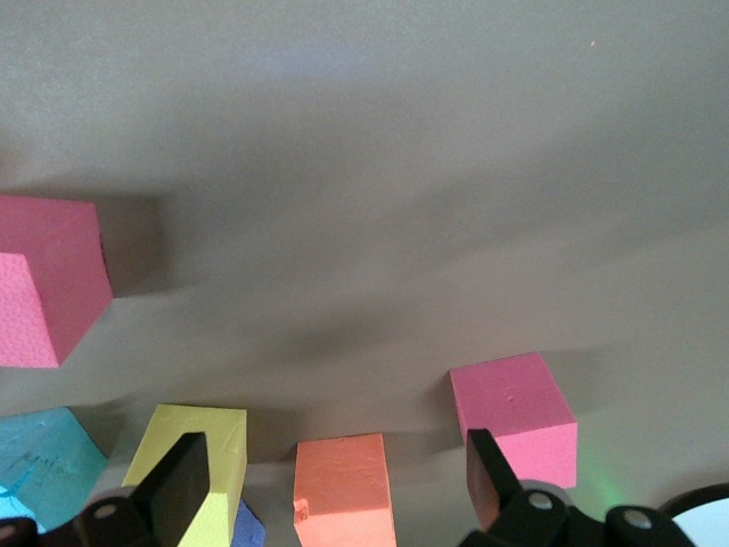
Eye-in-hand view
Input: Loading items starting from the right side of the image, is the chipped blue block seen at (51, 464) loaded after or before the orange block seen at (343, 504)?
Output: after
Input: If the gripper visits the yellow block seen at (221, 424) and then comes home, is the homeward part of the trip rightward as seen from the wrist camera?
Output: yes
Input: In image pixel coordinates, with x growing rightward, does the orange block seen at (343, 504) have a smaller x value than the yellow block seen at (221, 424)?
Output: no
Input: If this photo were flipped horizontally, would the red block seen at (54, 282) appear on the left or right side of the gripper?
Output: right
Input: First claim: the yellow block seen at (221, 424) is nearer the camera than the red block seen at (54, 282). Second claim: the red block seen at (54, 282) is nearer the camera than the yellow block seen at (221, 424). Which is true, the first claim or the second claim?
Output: the second claim
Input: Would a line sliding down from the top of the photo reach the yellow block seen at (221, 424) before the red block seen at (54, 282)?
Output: no
